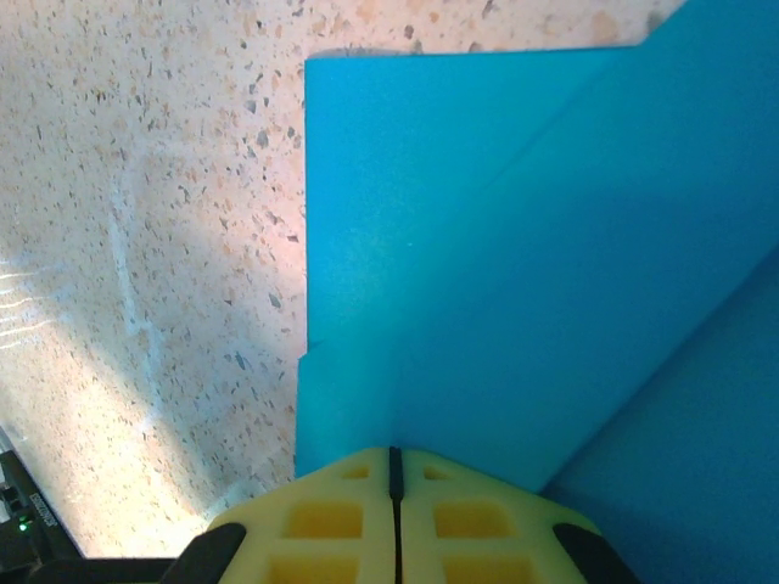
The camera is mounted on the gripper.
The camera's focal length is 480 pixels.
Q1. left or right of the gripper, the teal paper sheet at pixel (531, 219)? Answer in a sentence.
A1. Relative to the gripper, the teal paper sheet at pixel (531, 219) is on the right.

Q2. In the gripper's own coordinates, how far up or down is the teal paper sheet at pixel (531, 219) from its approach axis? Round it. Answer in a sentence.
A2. In the tool frame, the up-or-down offset from the tool line to the teal paper sheet at pixel (531, 219) is 5 centimetres up.

